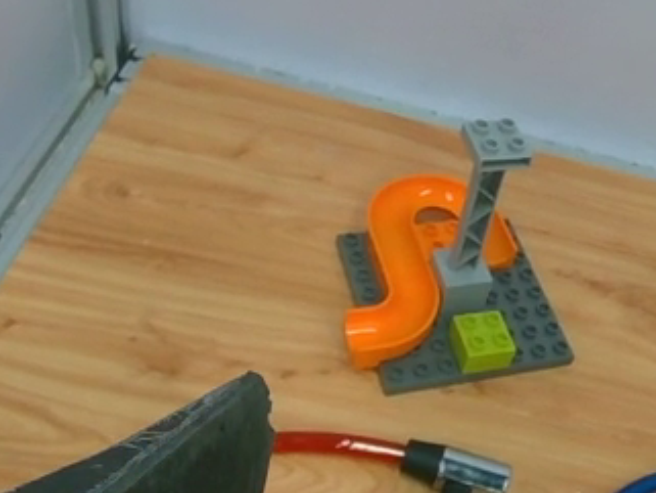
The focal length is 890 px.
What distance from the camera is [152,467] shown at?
0.353 feet

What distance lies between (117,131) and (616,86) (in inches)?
14.84

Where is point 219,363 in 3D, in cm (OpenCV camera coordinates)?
(-6.1, 7.0, 54.8)

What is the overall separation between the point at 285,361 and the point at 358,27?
0.297 m

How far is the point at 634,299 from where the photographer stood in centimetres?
60.9

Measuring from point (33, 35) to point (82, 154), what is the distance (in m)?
0.091

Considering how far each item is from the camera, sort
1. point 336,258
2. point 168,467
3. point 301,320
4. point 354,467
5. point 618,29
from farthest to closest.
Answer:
point 618,29 → point 336,258 → point 301,320 → point 354,467 → point 168,467

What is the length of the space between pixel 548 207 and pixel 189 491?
0.586m

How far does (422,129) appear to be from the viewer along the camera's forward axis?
71.7 centimetres

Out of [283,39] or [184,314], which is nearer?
[184,314]

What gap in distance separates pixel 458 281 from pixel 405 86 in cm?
24.2

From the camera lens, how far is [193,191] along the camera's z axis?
2.116 ft

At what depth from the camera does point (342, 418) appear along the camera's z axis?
0.526 meters

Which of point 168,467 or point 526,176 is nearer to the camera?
point 168,467

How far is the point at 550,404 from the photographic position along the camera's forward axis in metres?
0.542

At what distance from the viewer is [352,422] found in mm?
524

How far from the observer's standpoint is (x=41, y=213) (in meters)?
0.618

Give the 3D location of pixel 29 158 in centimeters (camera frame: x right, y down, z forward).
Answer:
(-19.9, -5.9, 67.2)

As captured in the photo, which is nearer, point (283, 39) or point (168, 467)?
point (168, 467)

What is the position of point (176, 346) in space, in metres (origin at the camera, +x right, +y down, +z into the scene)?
(-0.086, 0.060, 0.553)

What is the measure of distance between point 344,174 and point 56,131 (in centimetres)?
20.8

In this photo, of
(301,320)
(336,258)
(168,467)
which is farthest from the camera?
(336,258)

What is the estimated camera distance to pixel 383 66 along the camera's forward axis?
0.734 metres
